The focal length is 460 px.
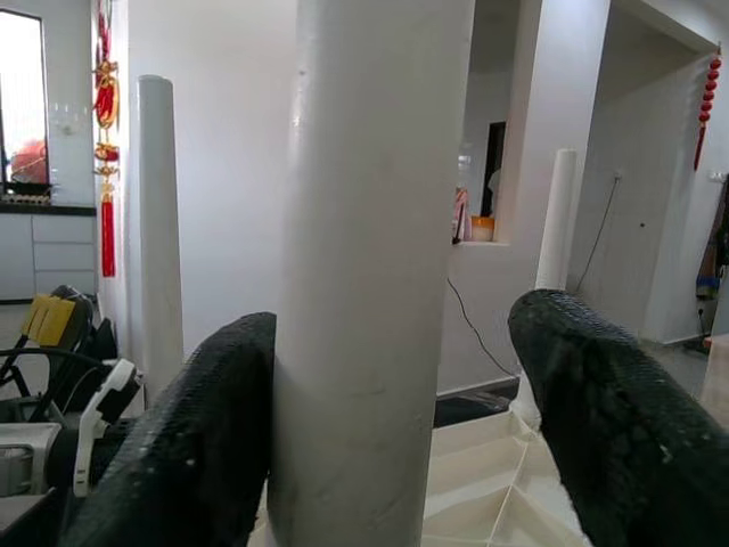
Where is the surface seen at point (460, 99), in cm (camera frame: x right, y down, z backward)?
(1.5, -2.7, -7.4)

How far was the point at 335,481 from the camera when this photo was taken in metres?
0.07

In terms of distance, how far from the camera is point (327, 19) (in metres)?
0.07

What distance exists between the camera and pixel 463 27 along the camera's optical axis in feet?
0.24

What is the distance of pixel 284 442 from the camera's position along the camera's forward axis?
0.08 meters

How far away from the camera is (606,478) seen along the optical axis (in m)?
0.06

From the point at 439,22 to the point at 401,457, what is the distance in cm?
6.9

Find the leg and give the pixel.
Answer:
(371, 261)

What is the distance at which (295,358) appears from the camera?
0.07 m

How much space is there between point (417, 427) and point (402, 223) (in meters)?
0.04

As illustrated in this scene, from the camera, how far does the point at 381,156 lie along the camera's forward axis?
0.228 feet

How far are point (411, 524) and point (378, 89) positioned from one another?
72mm

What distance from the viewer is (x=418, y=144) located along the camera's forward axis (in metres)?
0.07

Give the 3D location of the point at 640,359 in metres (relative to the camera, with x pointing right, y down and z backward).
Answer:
(0.040, 0.013, -0.066)
